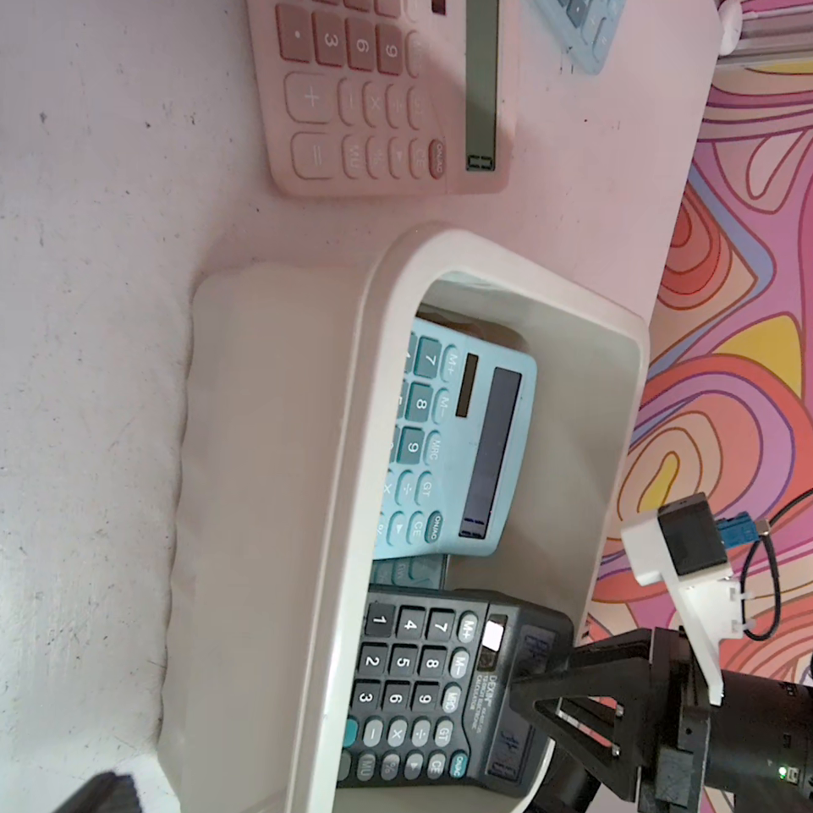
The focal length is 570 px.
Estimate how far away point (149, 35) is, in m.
0.21
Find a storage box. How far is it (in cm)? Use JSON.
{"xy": [288, 333], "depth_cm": 19.0}
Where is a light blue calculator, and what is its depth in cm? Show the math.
Location: (468, 379)
Edges: (440, 553), (476, 338)
Span in the image = √((476 − 440)² + (553 − 338)²) = 218 px
True span ≈ 11.6 cm
Depth = focal length × true span ÷ span in the image = 570 × 11.6 ÷ 218 = 30.3 cm
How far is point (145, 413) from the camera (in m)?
0.25
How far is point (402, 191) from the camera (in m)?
0.30
